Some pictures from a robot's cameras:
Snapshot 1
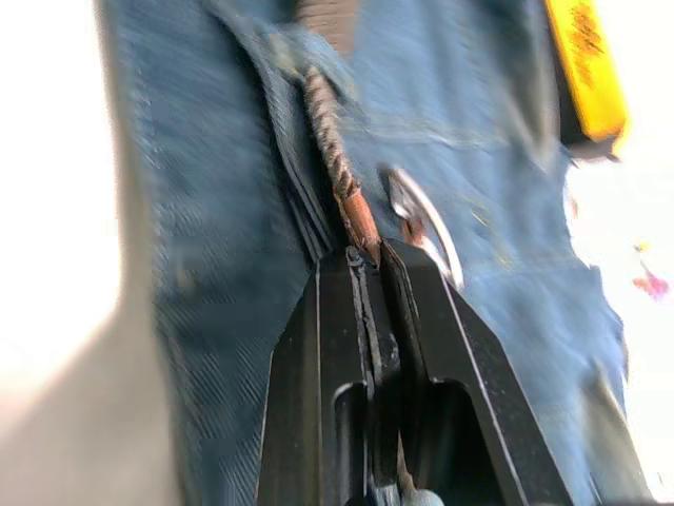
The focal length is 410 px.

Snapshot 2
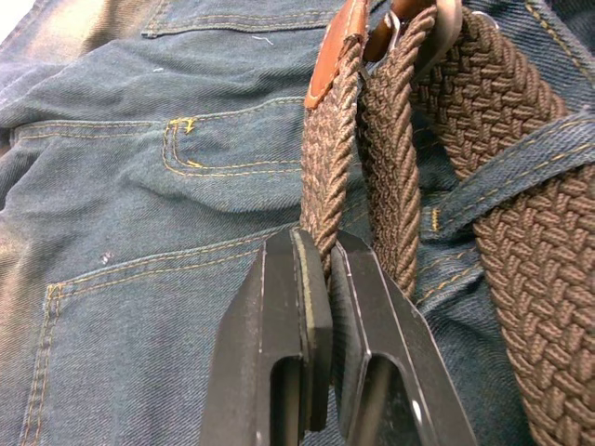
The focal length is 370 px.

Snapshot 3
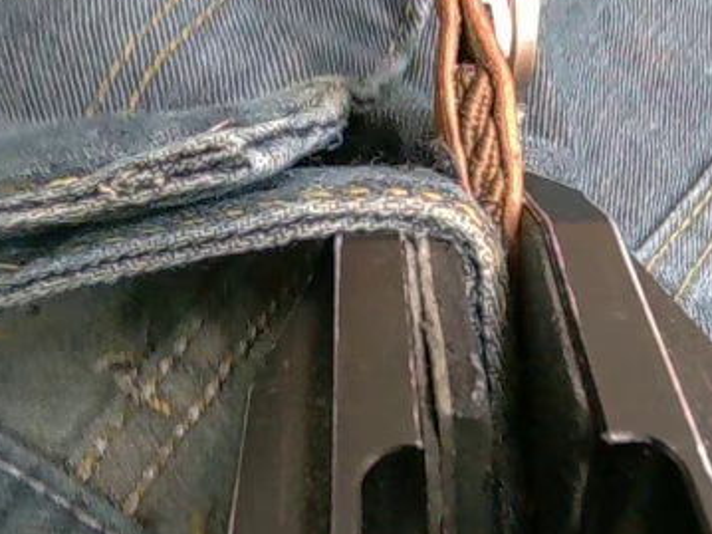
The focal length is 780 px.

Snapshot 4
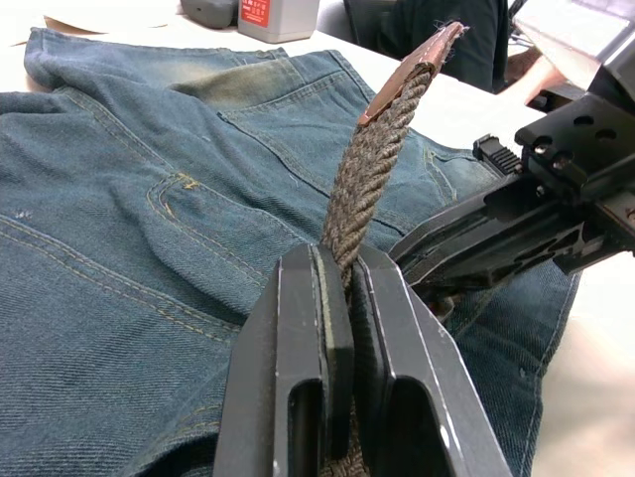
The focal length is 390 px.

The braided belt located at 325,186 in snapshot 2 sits 8.5 centimetres from the camera.
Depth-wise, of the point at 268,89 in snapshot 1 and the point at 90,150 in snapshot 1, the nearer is the point at 90,150 in snapshot 1.
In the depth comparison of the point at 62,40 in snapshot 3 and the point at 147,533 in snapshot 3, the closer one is the point at 147,533 in snapshot 3.
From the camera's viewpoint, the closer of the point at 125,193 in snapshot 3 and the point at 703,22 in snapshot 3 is the point at 125,193 in snapshot 3.
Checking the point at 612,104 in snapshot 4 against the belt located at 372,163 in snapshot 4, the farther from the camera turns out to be the point at 612,104 in snapshot 4.
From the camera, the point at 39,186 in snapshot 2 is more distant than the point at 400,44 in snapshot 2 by 13.0 centimetres.
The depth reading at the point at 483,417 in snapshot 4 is 5.4 centimetres.
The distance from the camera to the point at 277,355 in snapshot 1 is 6.3 centimetres.
